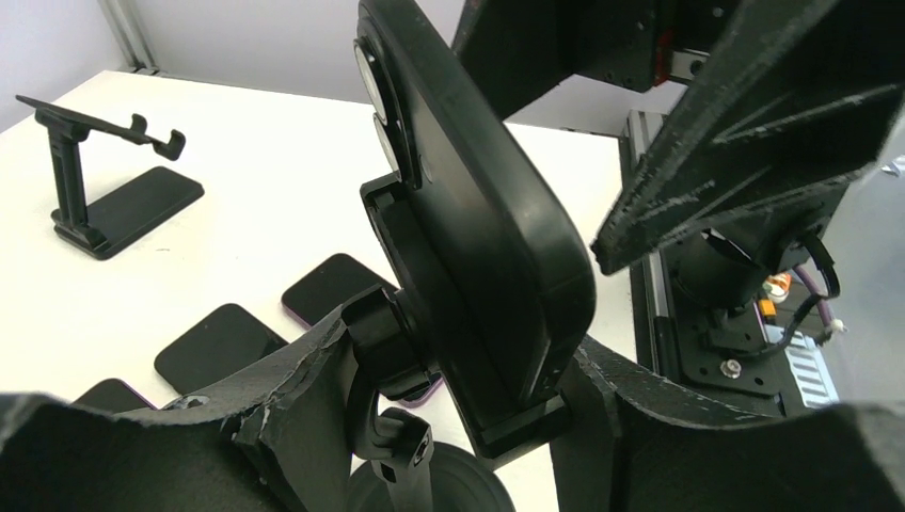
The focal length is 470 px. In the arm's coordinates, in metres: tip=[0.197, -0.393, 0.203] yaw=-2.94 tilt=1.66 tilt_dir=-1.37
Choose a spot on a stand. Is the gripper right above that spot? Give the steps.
Stand: pixel (141, 205)
Where the gripper would land: (440, 497)
Error right in the image ≈ -0.295 m
Error up in the image ≈ 0.253 m
Image right, in the arm's axes = (cos(yaw), sin(yaw)) = (cos(-2.94), sin(-2.94)) = (-0.980, -0.200)
Image up, in the arm's axes = (-sin(yaw), cos(yaw)) = (0.200, -0.980)
Move = error right × image right + error up × image up = -0.295 × (-0.980, -0.200) + 0.253 × (0.200, -0.980) = (0.340, -0.189) m
New position = tip + move = (0.197, -0.393) + (0.340, -0.189) = (0.537, -0.582) m
Length of the move = √(0.340² + (-0.189)²) = 0.389 m
Lined up (within 0.02 m)? 0.389 ≥ 0.02, so no
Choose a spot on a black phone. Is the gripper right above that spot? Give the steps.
Black phone: pixel (480, 213)
Where the gripper would land: (440, 497)
Error right in the image ≈ 0.001 m
Error up in the image ≈ -0.042 m, ignoring height (the point only appears above the landing spot because of the viewpoint)
Image right, in the arm's axes = (cos(yaw), sin(yaw)) = (cos(-2.94), sin(-2.94)) = (-0.980, -0.200)
Image up, in the arm's axes = (-sin(yaw), cos(yaw)) = (0.200, -0.980)
Move = error right × image right + error up × image up = 0.001 × (-0.980, -0.200) + (-0.042) × (0.200, -0.980) = (-0.009, 0.041) m
New position = tip + move = (0.197, -0.393) + (-0.009, 0.041) = (0.188, -0.352) m
Length of the move = √((-0.009)² + 0.041²) = 0.042 m
Lined up (within 0.02 m)? 0.042 ≥ 0.02, so no
